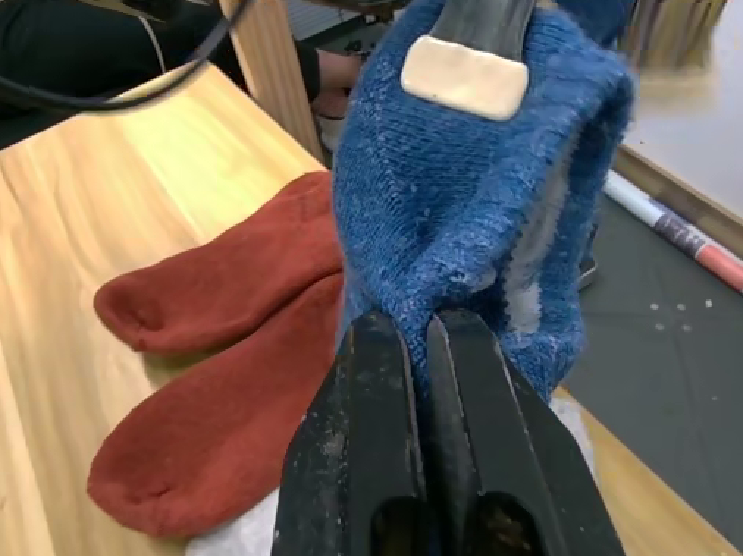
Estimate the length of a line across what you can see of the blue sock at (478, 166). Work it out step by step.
Real size ≈ 5.3 cm
Endpoints: (341, 137), (601, 192)
Size in the image = √((601 − 341)² + (192 − 137)²) = 266 px
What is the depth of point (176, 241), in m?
0.394
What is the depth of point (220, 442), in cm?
27.4
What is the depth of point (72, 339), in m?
0.348
